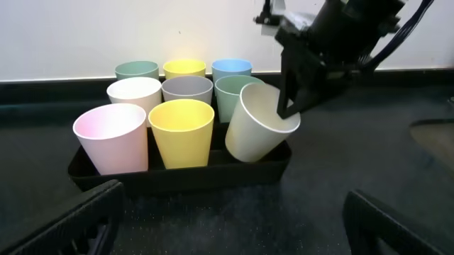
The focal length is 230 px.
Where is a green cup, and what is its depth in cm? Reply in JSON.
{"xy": [137, 69], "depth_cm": 44.7}
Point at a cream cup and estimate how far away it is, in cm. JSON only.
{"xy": [259, 130], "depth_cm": 26.0}
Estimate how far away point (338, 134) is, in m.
0.427
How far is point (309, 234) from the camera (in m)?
0.247
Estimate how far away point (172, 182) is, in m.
0.282
